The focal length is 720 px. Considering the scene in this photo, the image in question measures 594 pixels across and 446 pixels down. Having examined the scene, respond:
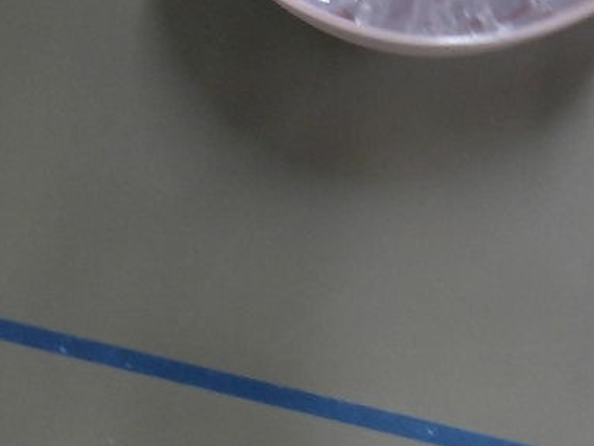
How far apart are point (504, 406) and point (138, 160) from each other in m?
0.20

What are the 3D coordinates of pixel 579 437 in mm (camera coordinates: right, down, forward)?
(128, 97, 313)

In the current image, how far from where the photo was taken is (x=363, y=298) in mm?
325

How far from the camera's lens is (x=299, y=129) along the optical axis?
33.2 cm

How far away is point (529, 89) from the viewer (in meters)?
0.33

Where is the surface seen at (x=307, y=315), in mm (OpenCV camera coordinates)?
(5, 42, 327)

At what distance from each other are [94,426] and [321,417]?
0.338 ft

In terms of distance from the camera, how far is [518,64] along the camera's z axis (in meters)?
0.33

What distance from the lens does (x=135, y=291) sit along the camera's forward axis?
0.33 metres

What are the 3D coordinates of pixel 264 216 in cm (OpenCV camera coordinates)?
(-1.4, -0.3, 33.1)

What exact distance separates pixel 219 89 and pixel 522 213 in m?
0.15

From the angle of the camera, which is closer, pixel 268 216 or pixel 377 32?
pixel 377 32

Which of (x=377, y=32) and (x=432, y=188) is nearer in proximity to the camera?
(x=377, y=32)

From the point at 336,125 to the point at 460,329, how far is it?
108 millimetres

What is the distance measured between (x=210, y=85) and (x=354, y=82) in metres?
0.07

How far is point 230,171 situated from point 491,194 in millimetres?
119

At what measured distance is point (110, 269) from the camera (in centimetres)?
33.5

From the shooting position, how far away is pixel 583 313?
317 millimetres

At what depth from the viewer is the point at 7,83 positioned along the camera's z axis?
1.128 feet

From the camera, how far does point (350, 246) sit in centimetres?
32.7

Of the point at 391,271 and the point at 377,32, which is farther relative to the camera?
the point at 391,271
